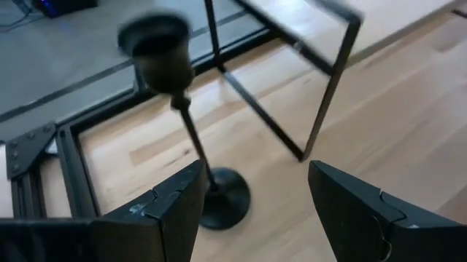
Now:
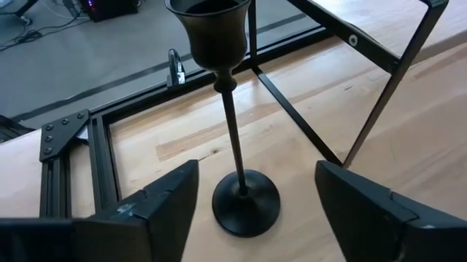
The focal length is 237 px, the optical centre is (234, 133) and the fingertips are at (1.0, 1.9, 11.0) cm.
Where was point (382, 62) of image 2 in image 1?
[323, 67]
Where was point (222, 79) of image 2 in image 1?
[177, 100]
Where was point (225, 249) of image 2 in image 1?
[202, 243]
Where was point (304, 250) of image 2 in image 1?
[274, 236]
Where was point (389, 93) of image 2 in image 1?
[330, 95]
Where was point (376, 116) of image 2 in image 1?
[324, 113]
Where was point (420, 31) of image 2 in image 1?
[344, 47]
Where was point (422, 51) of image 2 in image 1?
[353, 57]
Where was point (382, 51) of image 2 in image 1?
[320, 59]
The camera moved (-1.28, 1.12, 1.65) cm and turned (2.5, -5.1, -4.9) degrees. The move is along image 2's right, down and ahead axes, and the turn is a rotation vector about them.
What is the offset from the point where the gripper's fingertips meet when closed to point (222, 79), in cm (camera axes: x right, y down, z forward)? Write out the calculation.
Same point in image 1: (177, 100)
Lens distortion: small
Without the rotation = (177, 100) rotated by (-2.5, 5.1, 4.9) degrees = (202, 107)
Parallax in y = 107 − 79 = 28 px
Pixels from centre = 107 − 133 = -26 px
Depth = (focal length × move down − pixels from centre × move ahead) / parallax = (237 × 1.12 − (-26) × 1.65) / 28 = (265.44 − (-42.9)) / 28 = 308.34 / 28 = 11.0 cm
Right of the camera = (x − centre x) × depth / focal length = (222 − 234) × 11.0 / 237 = -0.6 cm
Down from the camera = (y − centre y) × depth / focal length = (79 − 133) × 11.0 / 237 = -2.5 cm
From the fingertips = (right, down, depth) − fingertips = (-0.6, -2.5, 11.0) − (1.0, 1.9, 11.0) = (-1.6, -4.4, 0.0) cm
If I closed now, would that point be between the fingertips? no
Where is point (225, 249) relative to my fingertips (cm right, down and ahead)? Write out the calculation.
Same point in image 1: (202, 243)
Lens distortion: small
Without the rotation = (202, 243) rotated by (-2.5, 5.1, 4.9) degrees = (213, 252)
Parallax in x = 213 − 225 = -12 px
Pixels from centre = 213 − 234 = -21 px
Depth = (focal length × move right − pixels from centre × move ahead) / parallax = (237 × (-1.28) − (-21) × 1.65) / (-12) = (-303.36 − (-34.65)) / (-12) = -268.71 / (-12) = 22.4 cm
Right of the camera ≈ -0.9 cm
Down from the camera ≈ 11.1 cm
From the fingertips = (right, down, depth) − fingertips = (-0.9, 11.1, 22.4) − (1.0, 1.9, 11.0) = (-1.9, 9.2, 11.4) cm
If I closed now, would that point be between the fingertips? no
